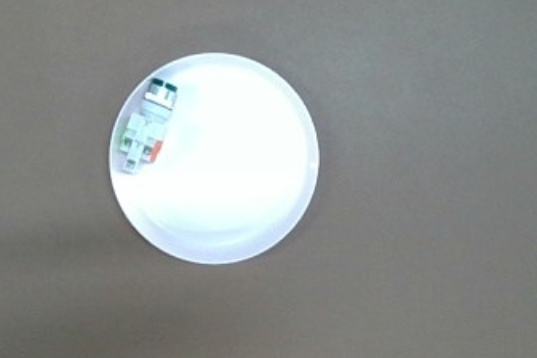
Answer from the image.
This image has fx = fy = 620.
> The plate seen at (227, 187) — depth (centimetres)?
56 cm
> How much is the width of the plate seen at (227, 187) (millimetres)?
186 mm
